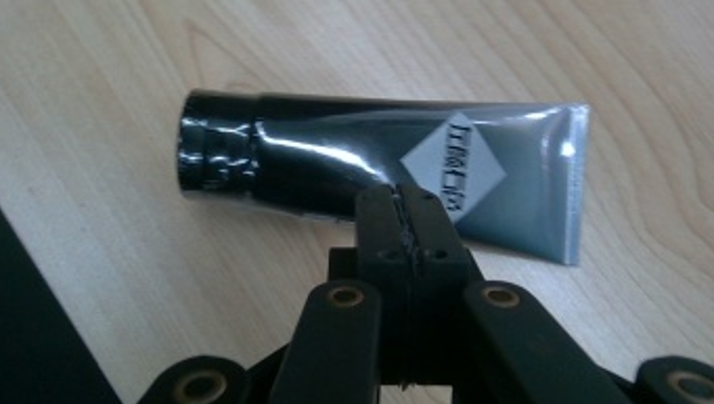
Now determine: the dark glossy tube near (331, 160) or pixel (687, 279), which is farther from the camera?

pixel (687, 279)

Please identify which of pixel (432, 317) and pixel (583, 237) is nearest the camera.

pixel (432, 317)

How much distance separates the camera from pixel (24, 262)?

around 17.5 cm

Not the pixel distance, the real one: how far is pixel (432, 317) from the dark glossy tube near (331, 160)?

around 7.8 cm

Tell me the distance from the viewpoint to pixel (348, 45).

around 18.3 cm

